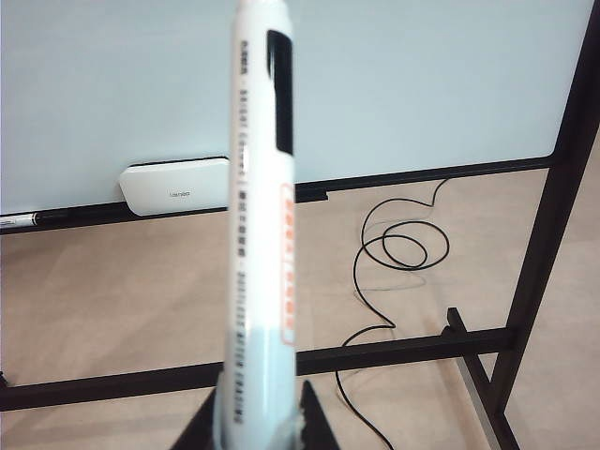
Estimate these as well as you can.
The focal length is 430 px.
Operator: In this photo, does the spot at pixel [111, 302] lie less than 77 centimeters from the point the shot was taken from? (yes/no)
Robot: no
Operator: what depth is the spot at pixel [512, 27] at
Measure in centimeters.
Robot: Depth: 43 centimeters.
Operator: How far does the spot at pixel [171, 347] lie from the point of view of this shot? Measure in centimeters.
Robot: Close to 122 centimeters.
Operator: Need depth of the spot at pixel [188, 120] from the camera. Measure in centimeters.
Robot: Maybe 47 centimeters.
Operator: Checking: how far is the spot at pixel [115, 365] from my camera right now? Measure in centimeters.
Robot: I'd say 119 centimeters.
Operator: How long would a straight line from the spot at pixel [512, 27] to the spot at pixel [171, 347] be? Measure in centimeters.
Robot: roughly 112 centimeters
